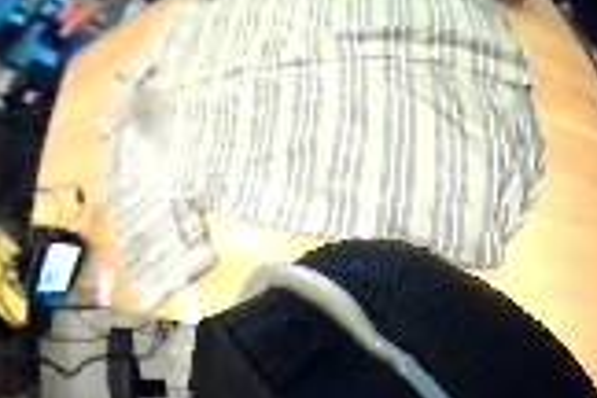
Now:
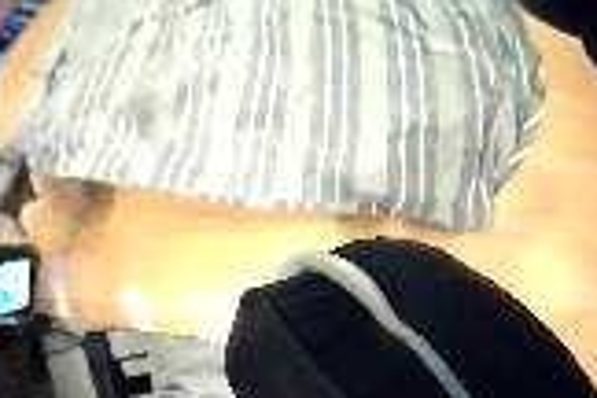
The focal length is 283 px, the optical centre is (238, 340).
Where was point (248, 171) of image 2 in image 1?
[322, 205]
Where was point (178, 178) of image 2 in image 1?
[261, 200]
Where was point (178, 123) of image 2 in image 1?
[268, 157]
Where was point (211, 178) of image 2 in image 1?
[290, 205]
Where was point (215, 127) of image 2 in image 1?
[299, 167]
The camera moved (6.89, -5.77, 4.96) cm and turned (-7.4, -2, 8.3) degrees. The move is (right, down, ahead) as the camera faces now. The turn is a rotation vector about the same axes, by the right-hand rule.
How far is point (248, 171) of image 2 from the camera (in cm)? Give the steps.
Match in image 1: (322, 205)
Lens distortion: too large to triangulate
Estimated depth ≈ 21.4 cm
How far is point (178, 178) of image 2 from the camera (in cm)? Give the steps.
Match in image 1: (261, 200)
Lens distortion: too large to triangulate
Estimated depth ≈ 24.8 cm
